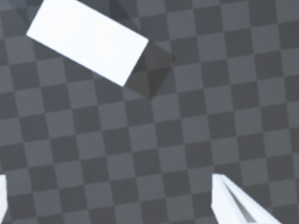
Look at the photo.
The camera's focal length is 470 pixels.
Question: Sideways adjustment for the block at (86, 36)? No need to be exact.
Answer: 12 mm left

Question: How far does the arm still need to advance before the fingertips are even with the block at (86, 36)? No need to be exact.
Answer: about 119 mm

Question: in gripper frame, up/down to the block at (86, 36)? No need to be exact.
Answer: 30 mm up

